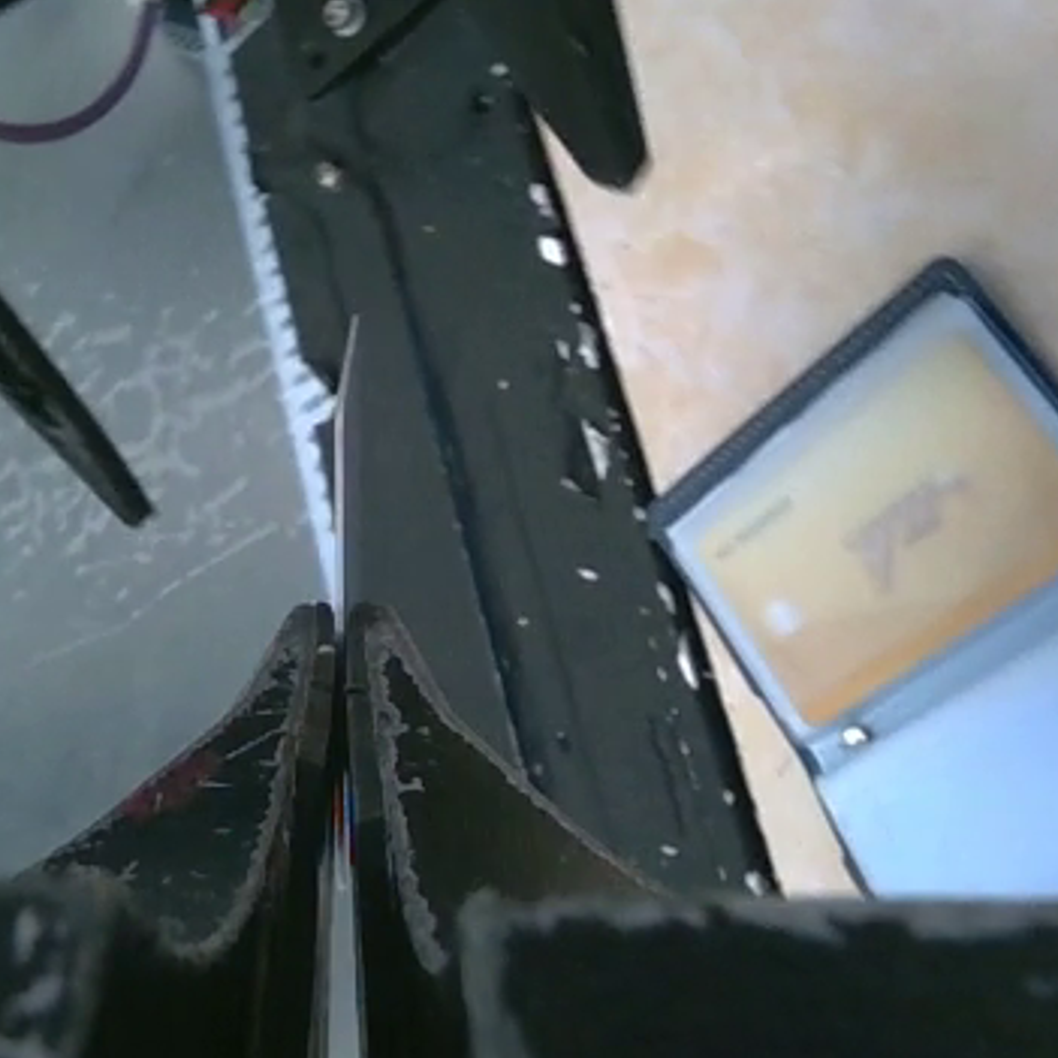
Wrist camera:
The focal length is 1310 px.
Depth of the gold card from the viewer?
1) 0.081 meters
2) 0.155 meters
3) 0.297 meters
4) 0.569 meters
3) 0.297 meters
Width of the gold card please.
1) 0.047 meters
2) 0.155 meters
3) 0.085 meters
3) 0.085 meters
